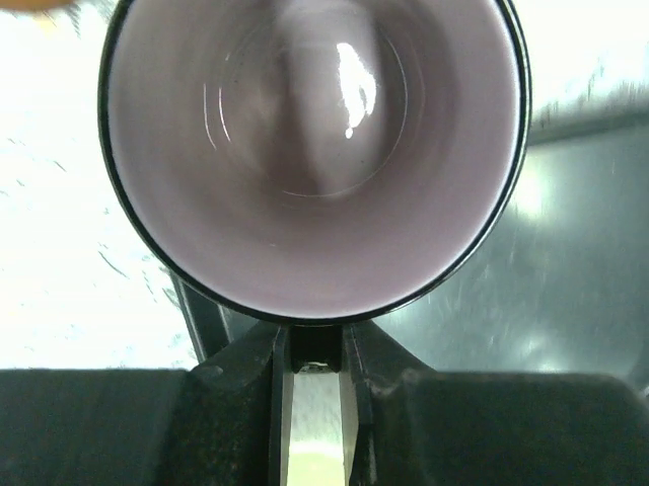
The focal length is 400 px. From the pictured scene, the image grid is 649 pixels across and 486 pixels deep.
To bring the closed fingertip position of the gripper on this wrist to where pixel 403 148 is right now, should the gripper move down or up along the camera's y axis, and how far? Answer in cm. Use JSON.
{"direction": "up", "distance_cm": 5.3}

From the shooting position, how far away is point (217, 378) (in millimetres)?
69

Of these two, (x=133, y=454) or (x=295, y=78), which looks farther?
(x=295, y=78)

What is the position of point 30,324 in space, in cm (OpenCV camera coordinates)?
(-19.8, 5.1, 26.0)

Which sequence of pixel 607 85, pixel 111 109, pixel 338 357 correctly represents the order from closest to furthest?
pixel 111 109 < pixel 338 357 < pixel 607 85

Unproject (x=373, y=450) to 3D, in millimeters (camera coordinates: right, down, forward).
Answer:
(7, 31, 61)

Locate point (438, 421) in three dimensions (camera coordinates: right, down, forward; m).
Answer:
(0.010, 0.015, 0.034)

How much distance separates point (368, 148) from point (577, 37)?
0.180m

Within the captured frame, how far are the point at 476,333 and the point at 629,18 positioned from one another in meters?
0.216

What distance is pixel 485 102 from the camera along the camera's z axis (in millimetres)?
86

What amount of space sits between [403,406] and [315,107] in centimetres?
12.3

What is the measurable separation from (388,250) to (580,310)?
0.822ft

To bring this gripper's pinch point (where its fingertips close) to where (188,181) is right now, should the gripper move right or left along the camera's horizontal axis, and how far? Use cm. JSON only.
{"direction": "left", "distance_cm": 3.2}

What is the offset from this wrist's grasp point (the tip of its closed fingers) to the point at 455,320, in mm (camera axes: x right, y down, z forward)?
(95, 33, 131)

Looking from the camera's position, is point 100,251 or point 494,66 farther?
point 100,251

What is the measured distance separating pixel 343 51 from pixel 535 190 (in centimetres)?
18.0

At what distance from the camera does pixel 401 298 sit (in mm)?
93

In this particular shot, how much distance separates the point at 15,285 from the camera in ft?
0.826

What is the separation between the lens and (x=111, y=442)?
31 mm

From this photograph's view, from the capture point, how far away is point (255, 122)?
140 millimetres

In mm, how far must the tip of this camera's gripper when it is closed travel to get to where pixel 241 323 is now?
135

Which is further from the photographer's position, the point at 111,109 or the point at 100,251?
the point at 100,251

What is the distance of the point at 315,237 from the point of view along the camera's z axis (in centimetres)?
11.9

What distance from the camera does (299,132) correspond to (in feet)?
0.482

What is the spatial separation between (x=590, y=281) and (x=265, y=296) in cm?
27.4

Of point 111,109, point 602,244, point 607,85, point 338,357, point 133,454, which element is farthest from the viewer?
point 602,244

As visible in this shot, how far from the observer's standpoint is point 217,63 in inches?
4.43
